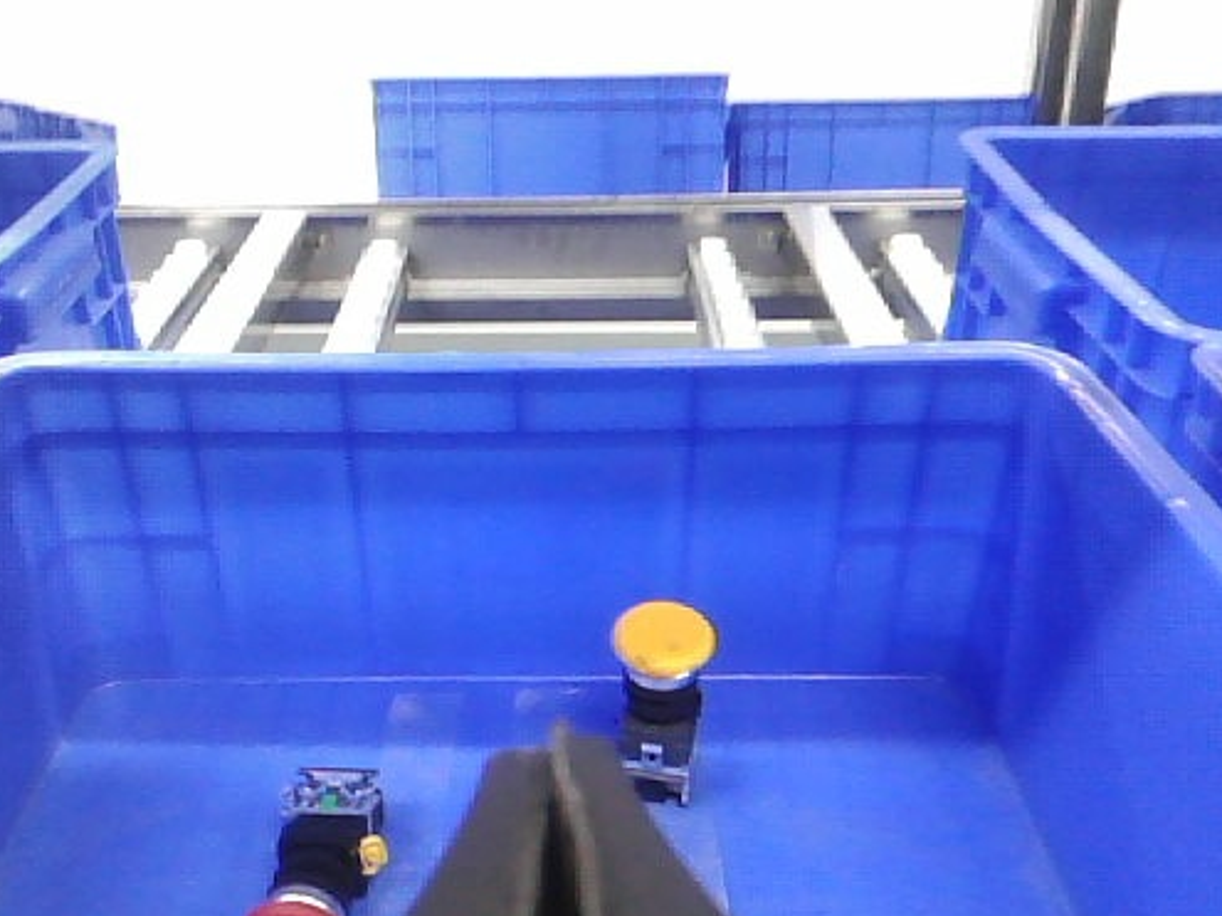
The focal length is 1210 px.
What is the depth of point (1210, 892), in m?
0.35
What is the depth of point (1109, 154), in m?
0.76
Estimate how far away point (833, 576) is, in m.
0.53
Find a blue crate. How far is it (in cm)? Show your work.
Location: (455, 137)
Opposite edges: (376, 138), (722, 135)
Span in pixels = √((722 − 376)² + (138 − 135)²) = 346 px
Real span ≈ 41.3 cm
Distance from the camera = focal length × real span ÷ span in pixels = 1210 × 41.3 ÷ 346 = 144.4 cm
